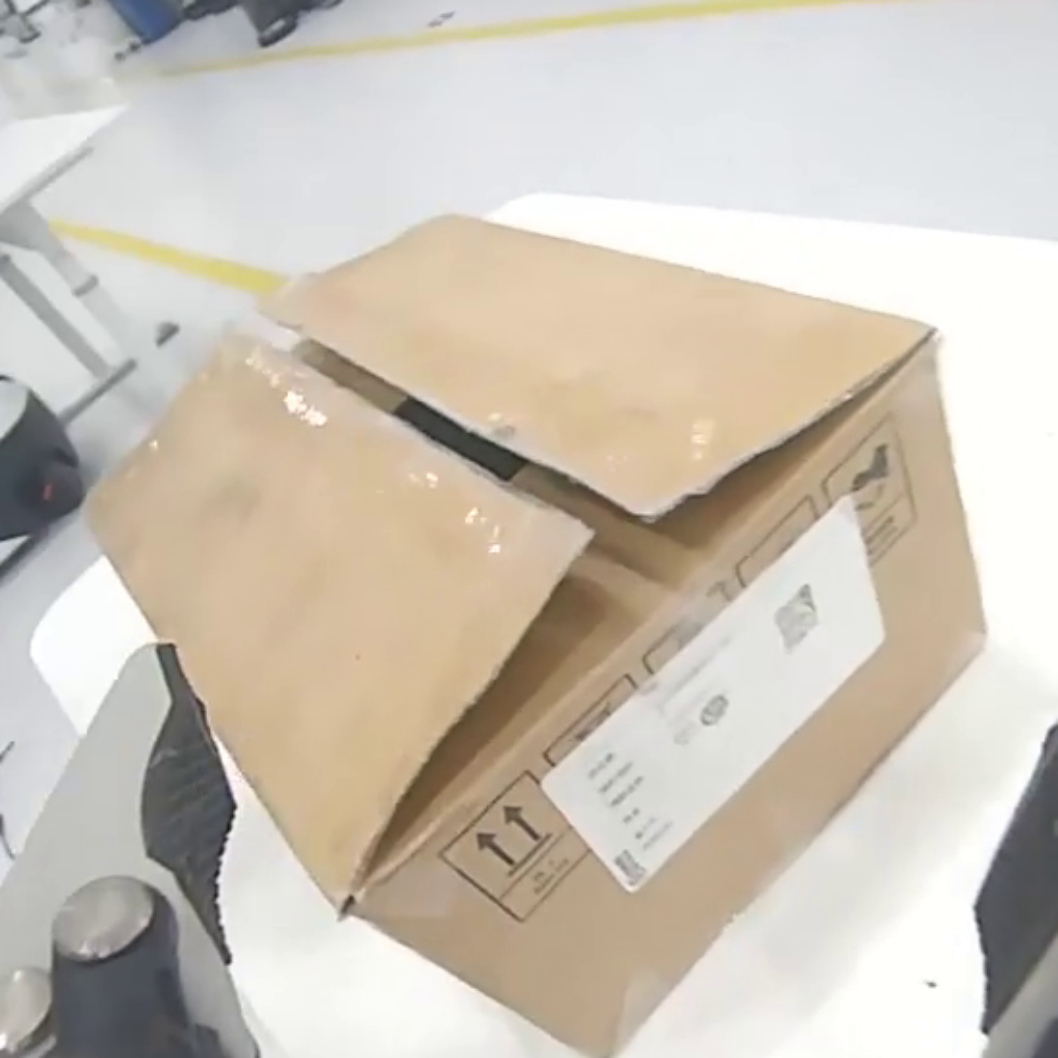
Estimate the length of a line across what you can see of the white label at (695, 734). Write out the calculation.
Physical size ≈ 12.5 cm
Endpoints: (585, 839), (870, 569)
Apparent size = sqrt((870 - 585)^2 + (839 - 569)^2) = 393 px
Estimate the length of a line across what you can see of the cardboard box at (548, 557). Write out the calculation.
Physical size ≈ 23.1 cm
Endpoints: (288, 841), (791, 293)
Apparent size = sqrt((791 - 288)^2 + (841 - 293)^2) = 744 px
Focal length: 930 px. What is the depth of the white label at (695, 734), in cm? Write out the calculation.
Distance = focal length * physical size / apparent size = 930 * 12.5 / 393 = 29.6 cm
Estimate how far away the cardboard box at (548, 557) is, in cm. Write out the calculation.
Distance = focal length * physical size / apparent size = 930 * 23.1 / 744 = 28.9 cm
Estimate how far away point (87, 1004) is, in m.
0.072
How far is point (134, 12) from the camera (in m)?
5.345
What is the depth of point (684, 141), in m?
2.189
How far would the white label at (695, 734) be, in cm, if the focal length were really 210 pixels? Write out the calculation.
Distance = focal length * physical size / apparent size = 210 * 12.5 / 393 = 6.7 cm
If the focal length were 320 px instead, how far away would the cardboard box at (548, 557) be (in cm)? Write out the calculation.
Distance = focal length * physical size / apparent size = 320 * 23.1 / 744 = 9.9 cm
